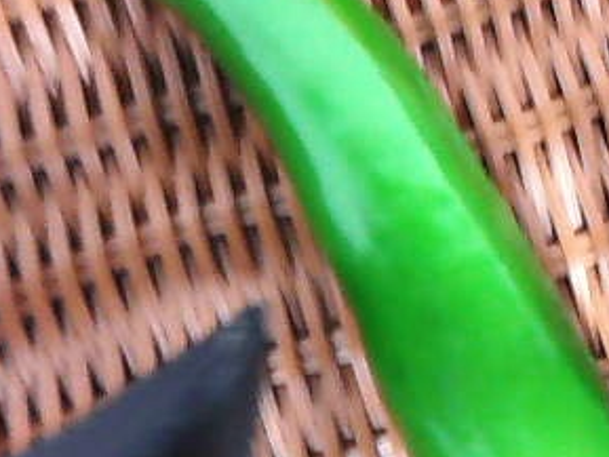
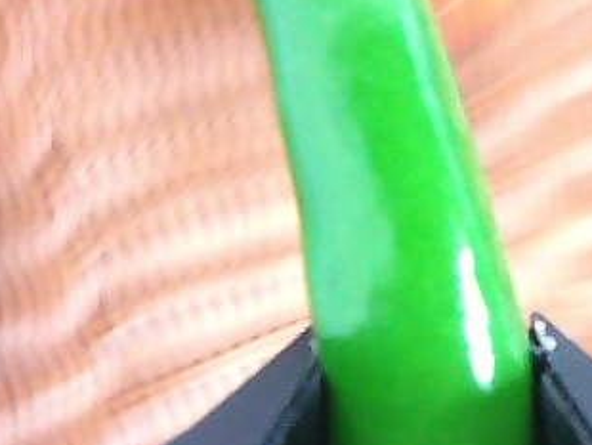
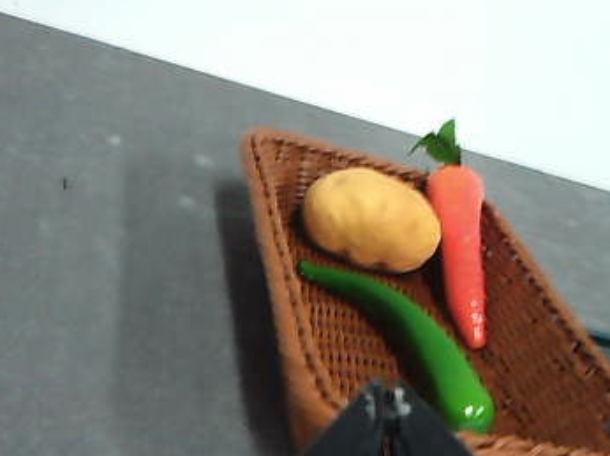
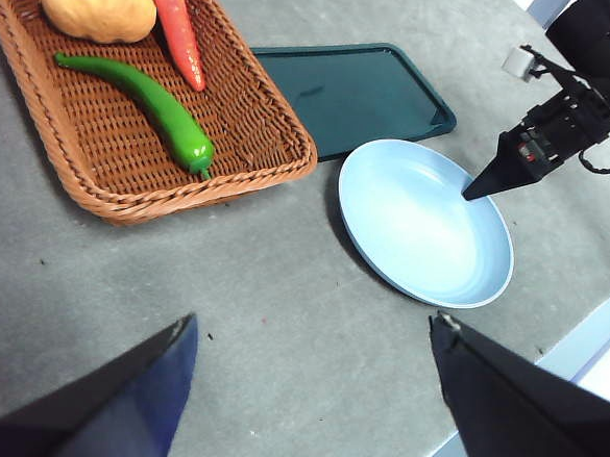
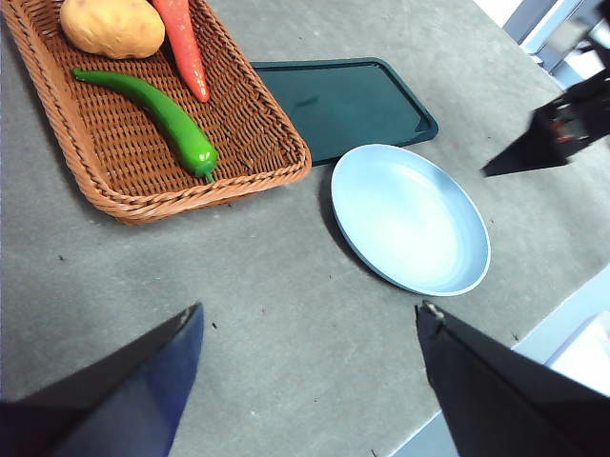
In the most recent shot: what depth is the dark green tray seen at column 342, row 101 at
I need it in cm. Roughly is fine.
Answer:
57
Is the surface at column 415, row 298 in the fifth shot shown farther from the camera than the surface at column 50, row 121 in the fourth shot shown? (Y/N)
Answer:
Y.
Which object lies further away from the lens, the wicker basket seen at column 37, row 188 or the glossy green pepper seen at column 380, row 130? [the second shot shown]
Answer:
wicker basket
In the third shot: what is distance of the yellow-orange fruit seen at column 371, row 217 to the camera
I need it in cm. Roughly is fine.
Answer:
50
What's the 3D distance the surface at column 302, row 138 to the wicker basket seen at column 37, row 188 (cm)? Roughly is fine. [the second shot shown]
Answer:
16
